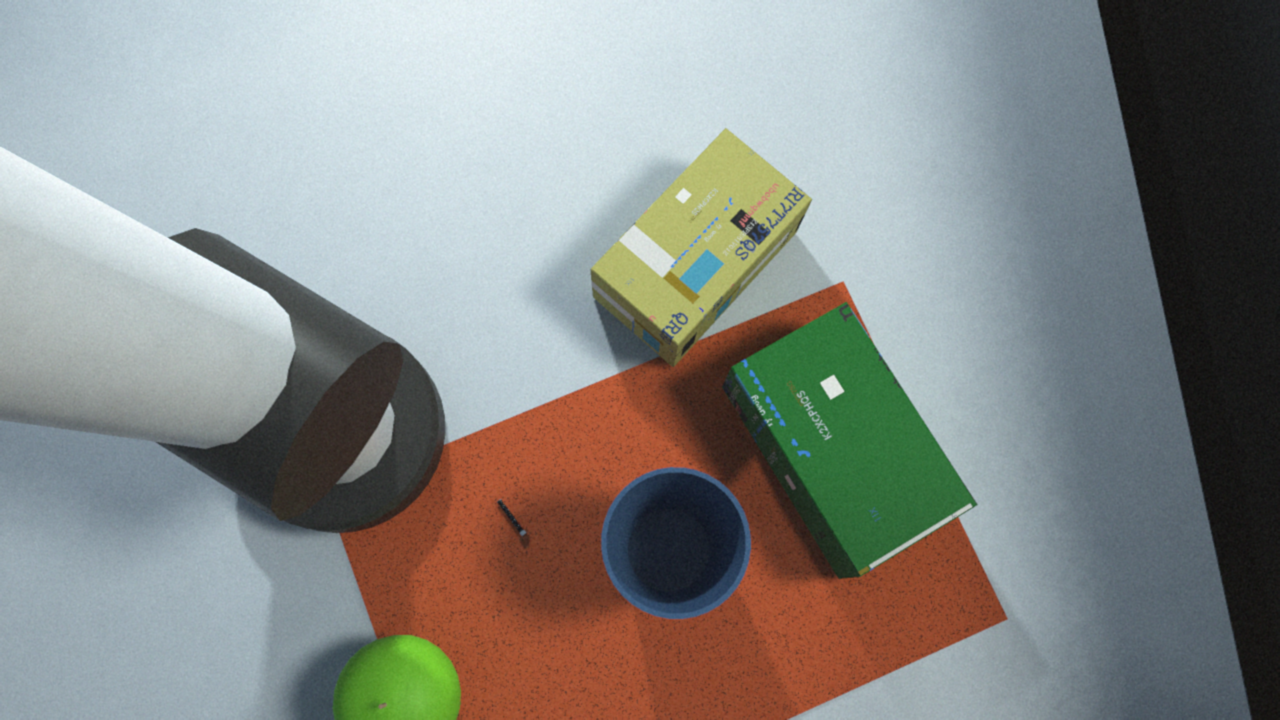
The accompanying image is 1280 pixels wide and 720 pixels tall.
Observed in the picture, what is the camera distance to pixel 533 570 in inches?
27.42

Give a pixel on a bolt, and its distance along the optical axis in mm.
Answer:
(513, 519), 699 mm

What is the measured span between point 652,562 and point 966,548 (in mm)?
214

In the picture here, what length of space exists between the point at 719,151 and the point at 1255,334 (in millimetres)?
419

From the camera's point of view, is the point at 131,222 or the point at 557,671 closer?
the point at 131,222

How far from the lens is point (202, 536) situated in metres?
0.699

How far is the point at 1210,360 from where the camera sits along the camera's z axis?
0.814m

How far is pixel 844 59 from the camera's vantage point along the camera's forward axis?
0.787 meters

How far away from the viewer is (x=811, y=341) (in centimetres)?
66.8

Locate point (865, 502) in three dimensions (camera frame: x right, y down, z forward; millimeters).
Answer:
(141, 89, 645)

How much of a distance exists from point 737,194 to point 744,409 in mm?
144

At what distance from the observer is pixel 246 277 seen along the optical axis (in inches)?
19.83

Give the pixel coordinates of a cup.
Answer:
(676, 543)

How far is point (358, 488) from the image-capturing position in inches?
26.46

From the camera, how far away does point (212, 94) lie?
2.532 feet

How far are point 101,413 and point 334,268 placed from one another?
393 mm

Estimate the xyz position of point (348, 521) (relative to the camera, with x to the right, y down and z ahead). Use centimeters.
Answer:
(-18.8, 10.4, 66.7)

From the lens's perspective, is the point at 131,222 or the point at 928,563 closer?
the point at 131,222

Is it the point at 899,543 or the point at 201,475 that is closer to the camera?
the point at 899,543
